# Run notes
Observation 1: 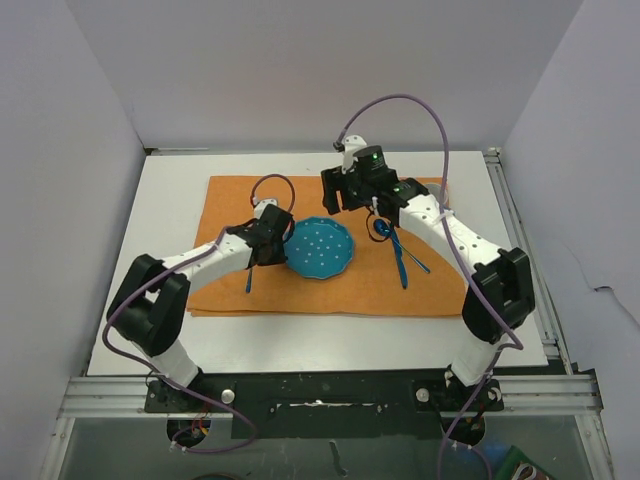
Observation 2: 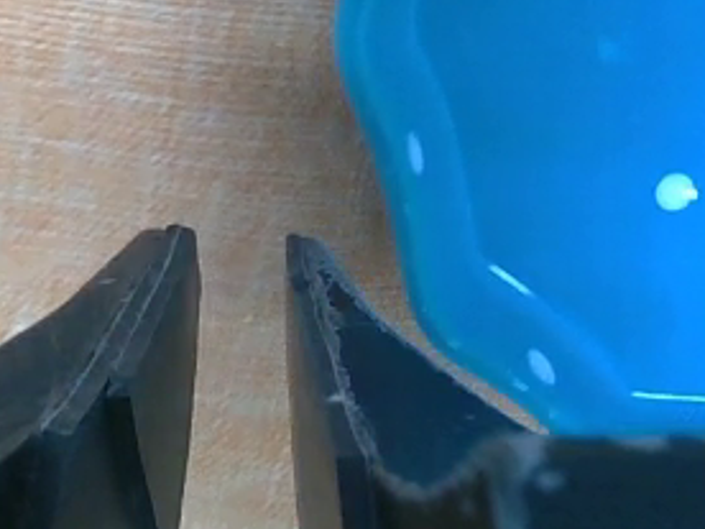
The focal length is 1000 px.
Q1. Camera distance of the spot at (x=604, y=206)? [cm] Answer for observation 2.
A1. 18.6 centimeters

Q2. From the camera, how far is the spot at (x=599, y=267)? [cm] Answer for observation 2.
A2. 19.0 centimeters

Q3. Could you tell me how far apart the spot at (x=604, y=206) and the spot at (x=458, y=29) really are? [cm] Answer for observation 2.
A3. 4.3 centimeters

